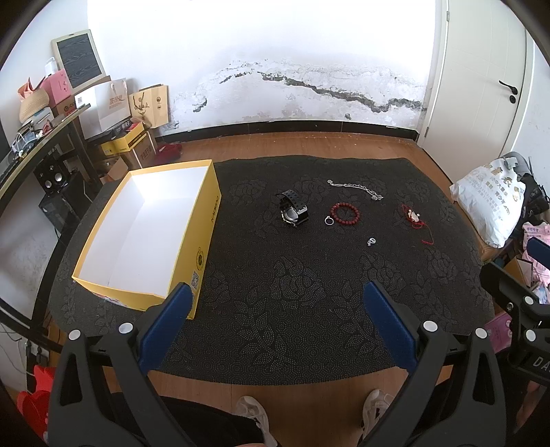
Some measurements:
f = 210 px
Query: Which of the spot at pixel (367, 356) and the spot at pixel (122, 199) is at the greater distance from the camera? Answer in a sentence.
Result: Depth comparison of the spot at pixel (367, 356) and the spot at pixel (122, 199): the farther is the spot at pixel (122, 199).
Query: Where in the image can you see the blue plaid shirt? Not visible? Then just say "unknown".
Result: unknown
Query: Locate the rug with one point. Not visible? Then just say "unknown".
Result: (275, 303)
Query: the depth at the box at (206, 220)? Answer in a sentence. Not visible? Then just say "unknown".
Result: Relative to the camera, the box at (206, 220) sits at a depth of 0.392 m.
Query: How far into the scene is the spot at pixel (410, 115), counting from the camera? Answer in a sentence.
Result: Measured from the camera, the spot at pixel (410, 115) is 1.465 m away.
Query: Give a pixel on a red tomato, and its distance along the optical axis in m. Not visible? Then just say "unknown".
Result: unknown
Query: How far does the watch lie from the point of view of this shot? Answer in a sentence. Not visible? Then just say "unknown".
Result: From where the picture was taken, the watch is about 0.424 m away.
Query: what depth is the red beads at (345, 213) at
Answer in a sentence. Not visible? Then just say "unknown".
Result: Seen from the camera, the red beads at (345, 213) lies at a depth of 0.456 m.
